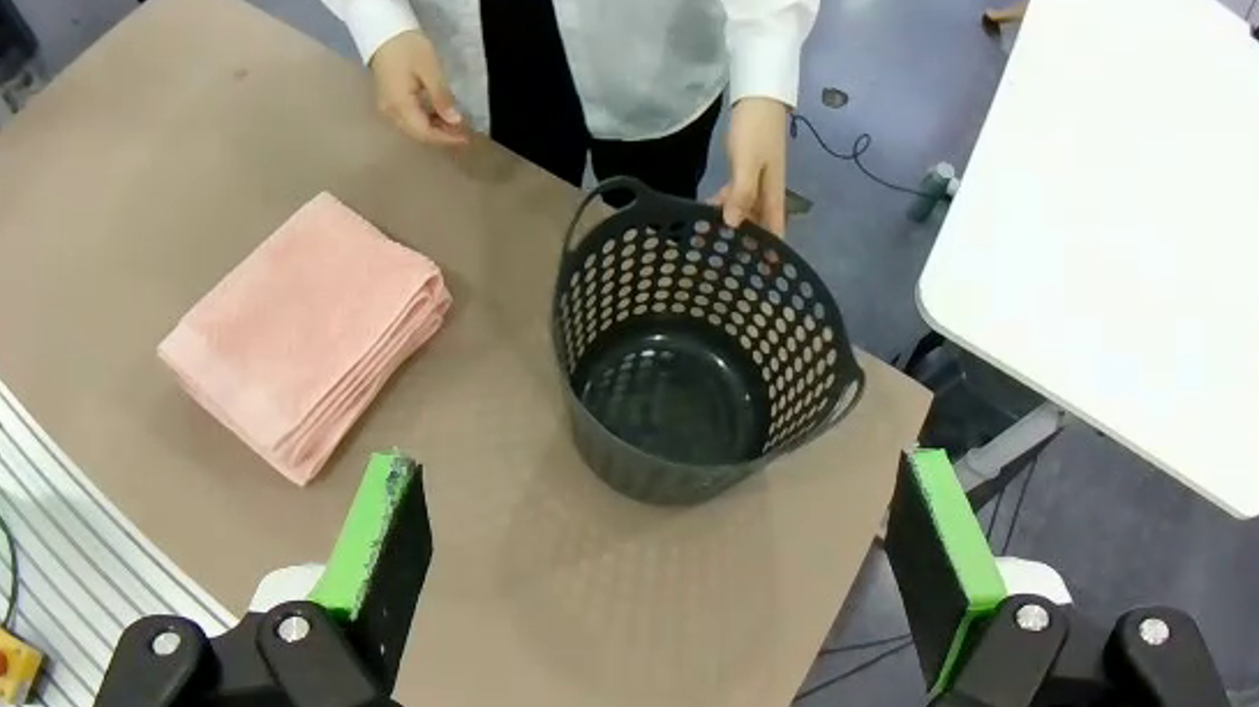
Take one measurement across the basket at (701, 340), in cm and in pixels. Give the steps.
Physical span ≈ 25.9 cm
Opposite edges: (566, 392), (801, 257)
Span in the image = √((801 − 566)² + (392 − 257)²) = 271 px
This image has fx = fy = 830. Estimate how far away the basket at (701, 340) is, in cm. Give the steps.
Depth = focal length × physical span ÷ span in the image = 830 × 25.9 ÷ 271 = 79.3 cm
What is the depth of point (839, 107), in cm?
229.4
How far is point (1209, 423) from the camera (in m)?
0.897
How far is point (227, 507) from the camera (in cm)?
72.3
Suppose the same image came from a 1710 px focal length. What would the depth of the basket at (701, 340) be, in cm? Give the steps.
Depth = focal length × physical span ÷ span in the image = 1710 × 25.9 ÷ 271 = 163.4 cm
